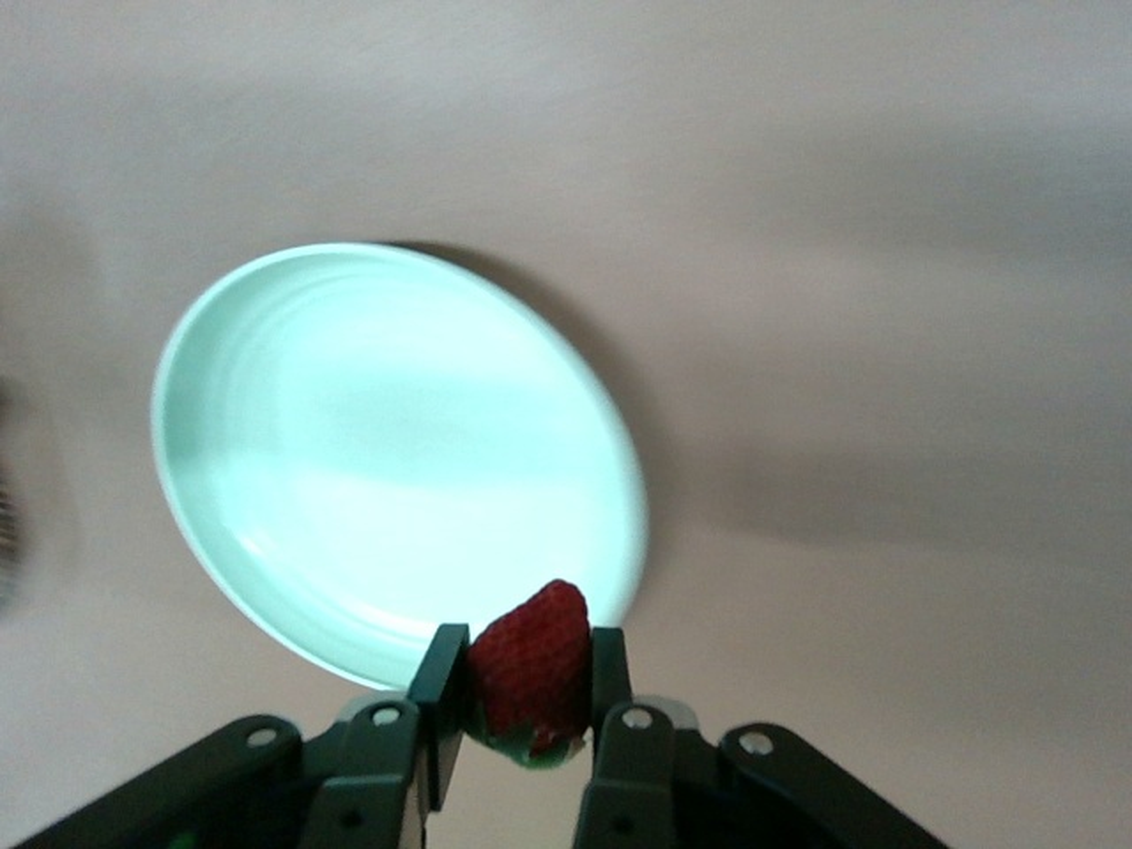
Question: The pale mint-green plate at (352, 444) is how far from the camera? Answer in centimetres. Round it. Leave out the unit.
Answer: 28

Question: Is the width of the red strawberry at (533, 660) above 6.2 centimeters?
Answer: No

Question: What's the camera depth reading for the red strawberry at (533, 660)? Answer in centimetres. Round it. Leave out the unit.
Answer: 14

